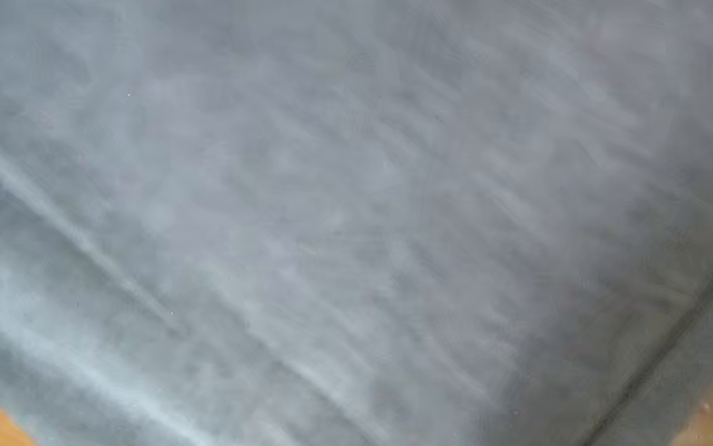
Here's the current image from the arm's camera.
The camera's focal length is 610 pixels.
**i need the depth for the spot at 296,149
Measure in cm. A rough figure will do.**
8 cm.

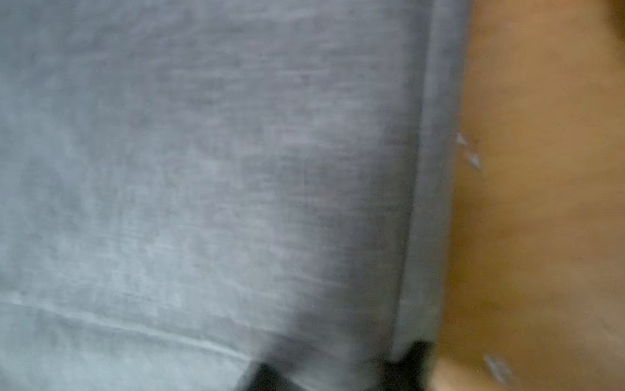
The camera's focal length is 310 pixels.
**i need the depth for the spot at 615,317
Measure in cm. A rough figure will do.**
8 cm.

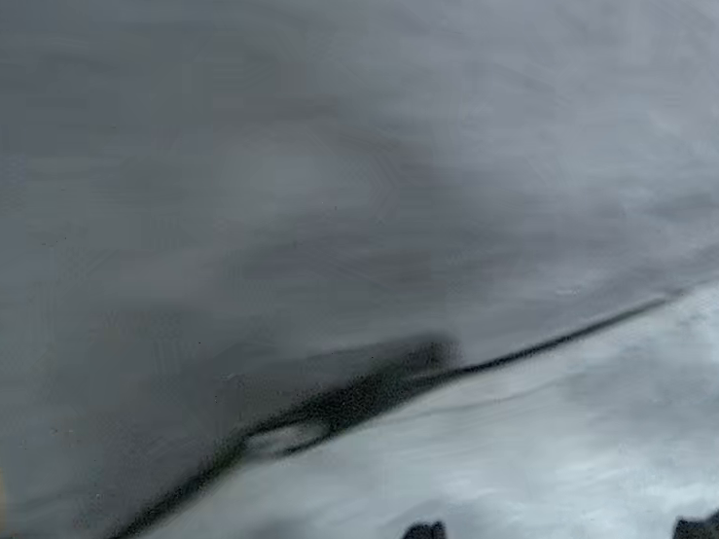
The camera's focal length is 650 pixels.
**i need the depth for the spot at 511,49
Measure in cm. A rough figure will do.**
13 cm.

